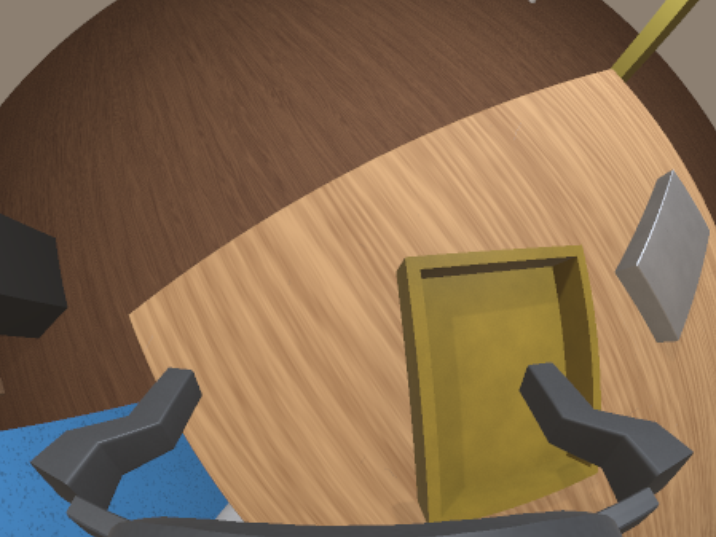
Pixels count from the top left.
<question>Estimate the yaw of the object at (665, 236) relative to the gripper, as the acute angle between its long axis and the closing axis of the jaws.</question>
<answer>42°.</answer>
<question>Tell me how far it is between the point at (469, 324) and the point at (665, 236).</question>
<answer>204 mm.</answer>
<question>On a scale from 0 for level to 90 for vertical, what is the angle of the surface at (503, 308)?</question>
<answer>0°.</answer>
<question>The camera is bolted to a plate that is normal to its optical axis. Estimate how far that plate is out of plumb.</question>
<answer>77°.</answer>
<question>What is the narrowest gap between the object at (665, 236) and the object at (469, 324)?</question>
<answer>65 mm.</answer>
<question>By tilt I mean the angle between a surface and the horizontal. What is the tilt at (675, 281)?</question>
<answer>0°.</answer>
